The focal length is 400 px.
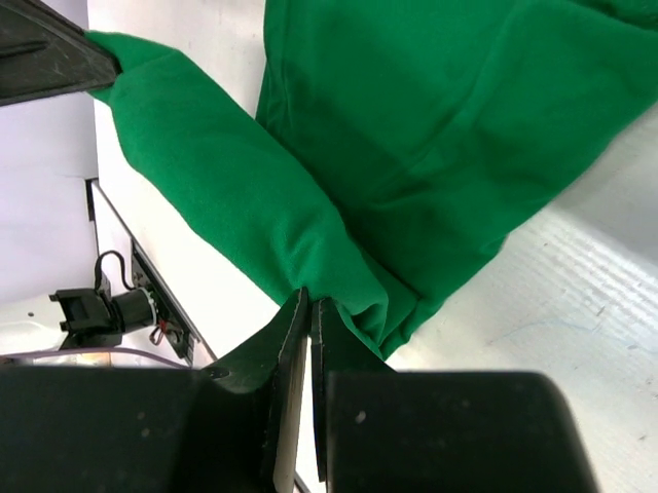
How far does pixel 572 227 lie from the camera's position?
0.602ft

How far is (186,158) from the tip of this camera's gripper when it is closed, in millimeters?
84

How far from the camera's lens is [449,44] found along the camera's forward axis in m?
0.196

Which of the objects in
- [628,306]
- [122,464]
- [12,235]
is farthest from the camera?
[12,235]

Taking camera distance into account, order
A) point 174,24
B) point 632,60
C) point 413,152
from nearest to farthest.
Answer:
point 632,60, point 413,152, point 174,24

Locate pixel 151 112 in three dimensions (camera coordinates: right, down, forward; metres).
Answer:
(-0.083, -0.065, 0.186)

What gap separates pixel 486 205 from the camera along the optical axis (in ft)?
0.654

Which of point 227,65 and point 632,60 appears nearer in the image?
point 632,60

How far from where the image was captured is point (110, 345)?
1.925 ft

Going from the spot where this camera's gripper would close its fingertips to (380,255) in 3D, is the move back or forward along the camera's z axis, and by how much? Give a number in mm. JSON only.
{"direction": "forward", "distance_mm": 98}

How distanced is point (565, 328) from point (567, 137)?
3.62 inches

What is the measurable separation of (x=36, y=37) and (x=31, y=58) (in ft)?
0.036

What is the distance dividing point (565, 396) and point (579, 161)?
11.9 centimetres

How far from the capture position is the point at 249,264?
161 mm

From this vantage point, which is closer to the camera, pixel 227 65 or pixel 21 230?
pixel 227 65

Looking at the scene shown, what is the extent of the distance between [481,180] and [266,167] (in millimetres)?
105

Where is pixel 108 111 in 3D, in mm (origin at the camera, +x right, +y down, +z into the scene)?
(-346, -222, 624)

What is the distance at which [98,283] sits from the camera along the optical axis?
618 millimetres

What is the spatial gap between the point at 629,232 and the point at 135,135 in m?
0.222

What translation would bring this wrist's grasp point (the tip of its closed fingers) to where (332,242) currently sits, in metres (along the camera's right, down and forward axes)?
(0.008, -0.020, 0.003)

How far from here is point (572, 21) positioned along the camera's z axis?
0.157m

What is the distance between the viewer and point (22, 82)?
0.212 metres

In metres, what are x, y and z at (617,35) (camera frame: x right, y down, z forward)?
(0.108, -0.081, 0.149)

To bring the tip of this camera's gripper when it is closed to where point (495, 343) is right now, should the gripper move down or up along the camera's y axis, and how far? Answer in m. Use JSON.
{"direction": "down", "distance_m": 0.035}

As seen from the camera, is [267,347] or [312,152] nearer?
[267,347]

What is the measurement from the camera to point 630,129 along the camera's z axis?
15.9cm

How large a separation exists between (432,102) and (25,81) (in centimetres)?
21.6
